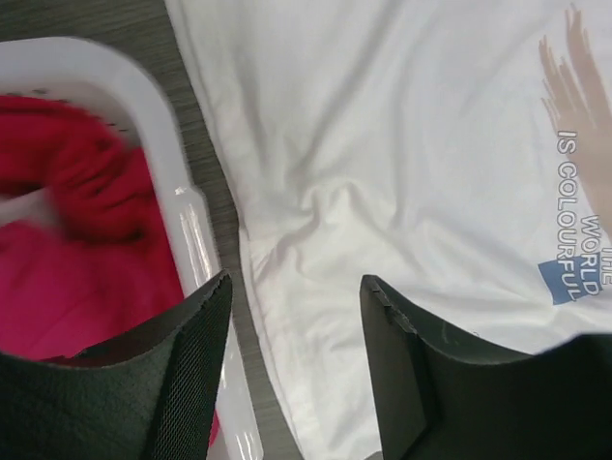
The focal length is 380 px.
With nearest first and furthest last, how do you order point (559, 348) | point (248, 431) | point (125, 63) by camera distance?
point (559, 348) < point (125, 63) < point (248, 431)

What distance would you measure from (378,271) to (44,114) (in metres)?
0.21

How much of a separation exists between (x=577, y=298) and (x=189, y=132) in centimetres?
31.0

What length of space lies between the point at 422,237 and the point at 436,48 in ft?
0.40

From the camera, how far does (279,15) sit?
0.23m

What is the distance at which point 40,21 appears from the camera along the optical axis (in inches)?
9.03

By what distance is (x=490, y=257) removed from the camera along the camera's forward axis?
0.27 meters

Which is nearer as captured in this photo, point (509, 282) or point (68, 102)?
point (68, 102)

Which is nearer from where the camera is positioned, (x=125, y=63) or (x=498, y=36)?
(x=125, y=63)

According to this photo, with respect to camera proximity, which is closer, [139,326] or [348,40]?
[139,326]

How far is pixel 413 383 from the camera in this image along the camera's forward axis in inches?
3.21

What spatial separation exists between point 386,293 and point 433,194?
0.16m

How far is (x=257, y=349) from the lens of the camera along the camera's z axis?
0.954 ft

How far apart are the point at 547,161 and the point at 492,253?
73 mm

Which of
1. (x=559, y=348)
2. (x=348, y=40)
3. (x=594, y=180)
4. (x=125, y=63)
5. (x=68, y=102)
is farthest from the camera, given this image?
(x=594, y=180)

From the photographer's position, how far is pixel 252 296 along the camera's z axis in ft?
0.91

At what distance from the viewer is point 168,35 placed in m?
0.23

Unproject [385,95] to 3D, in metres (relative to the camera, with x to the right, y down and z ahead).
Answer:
(0.051, -0.086, 0.244)

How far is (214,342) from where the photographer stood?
0.12m

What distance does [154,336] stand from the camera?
8.3cm

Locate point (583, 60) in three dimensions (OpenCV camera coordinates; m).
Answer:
(0.180, -0.110, 0.244)

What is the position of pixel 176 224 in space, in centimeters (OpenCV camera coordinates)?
(-5.4, -0.2, 15.8)

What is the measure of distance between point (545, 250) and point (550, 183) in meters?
0.05
